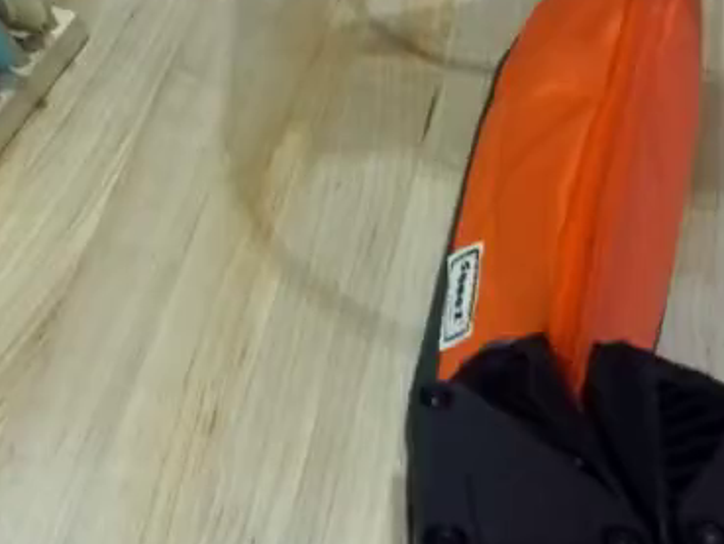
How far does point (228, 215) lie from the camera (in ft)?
1.082

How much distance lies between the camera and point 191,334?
0.303m

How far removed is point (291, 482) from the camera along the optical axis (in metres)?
0.271

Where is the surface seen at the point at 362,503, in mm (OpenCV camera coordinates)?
(0, 87, 265)

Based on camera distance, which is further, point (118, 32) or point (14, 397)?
point (118, 32)

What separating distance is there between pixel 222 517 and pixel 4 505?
85 millimetres

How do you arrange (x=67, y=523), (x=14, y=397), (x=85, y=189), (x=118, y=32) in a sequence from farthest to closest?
(x=118, y=32)
(x=85, y=189)
(x=14, y=397)
(x=67, y=523)

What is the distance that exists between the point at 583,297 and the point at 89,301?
0.217m

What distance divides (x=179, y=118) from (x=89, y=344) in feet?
0.397

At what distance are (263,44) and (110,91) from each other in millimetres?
81

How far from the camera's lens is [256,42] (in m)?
0.378

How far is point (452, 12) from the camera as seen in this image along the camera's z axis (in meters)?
0.378

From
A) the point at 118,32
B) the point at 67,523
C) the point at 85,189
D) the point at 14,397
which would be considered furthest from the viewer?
the point at 118,32

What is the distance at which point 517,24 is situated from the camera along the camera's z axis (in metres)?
0.371

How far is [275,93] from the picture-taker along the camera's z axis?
0.362 m

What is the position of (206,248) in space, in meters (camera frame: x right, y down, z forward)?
(-0.069, -0.010, 0.322)

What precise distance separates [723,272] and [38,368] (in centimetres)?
29.0

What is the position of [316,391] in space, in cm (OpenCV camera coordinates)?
(-1.8, 4.8, 28.7)

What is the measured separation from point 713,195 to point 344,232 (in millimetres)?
166

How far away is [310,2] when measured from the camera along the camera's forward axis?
0.389m

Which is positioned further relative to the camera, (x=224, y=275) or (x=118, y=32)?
(x=118, y=32)

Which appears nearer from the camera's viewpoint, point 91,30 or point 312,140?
point 312,140

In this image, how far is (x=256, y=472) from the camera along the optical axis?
0.897ft
